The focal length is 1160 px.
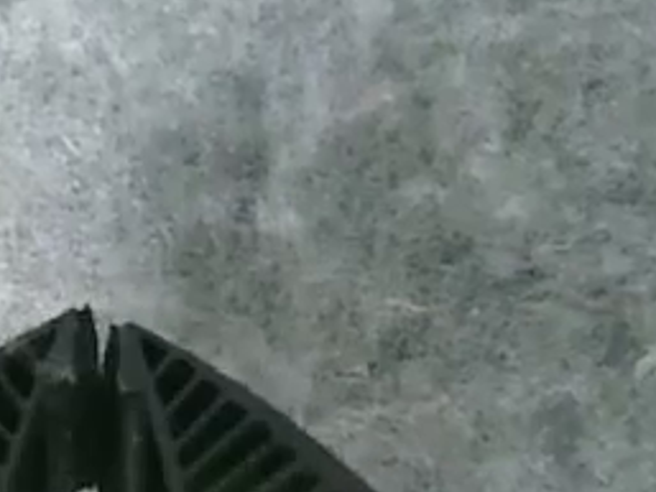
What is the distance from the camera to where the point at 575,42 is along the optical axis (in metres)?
0.152

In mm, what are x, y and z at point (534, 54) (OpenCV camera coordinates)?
(26, -24, 152)

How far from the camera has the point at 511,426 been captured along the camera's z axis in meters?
0.154

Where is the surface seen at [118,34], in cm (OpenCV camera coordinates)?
(-2.7, -2.7, 14.7)

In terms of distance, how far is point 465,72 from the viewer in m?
0.151

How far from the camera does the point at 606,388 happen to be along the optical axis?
0.155 m

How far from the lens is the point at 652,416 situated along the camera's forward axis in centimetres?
15.6

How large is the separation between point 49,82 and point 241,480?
66 mm

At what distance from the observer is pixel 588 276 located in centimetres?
15.4

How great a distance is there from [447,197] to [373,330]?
0.019 meters

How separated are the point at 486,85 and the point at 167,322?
0.051m

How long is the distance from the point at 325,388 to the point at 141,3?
2.16 inches

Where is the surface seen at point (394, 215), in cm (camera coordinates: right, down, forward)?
(0.8, -0.4, 15.1)

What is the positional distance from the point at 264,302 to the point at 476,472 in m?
0.034

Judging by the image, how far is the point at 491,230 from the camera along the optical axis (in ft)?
0.500

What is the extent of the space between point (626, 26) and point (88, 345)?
0.079 m

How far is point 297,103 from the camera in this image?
0.490 feet

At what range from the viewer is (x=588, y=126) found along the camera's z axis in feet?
0.502
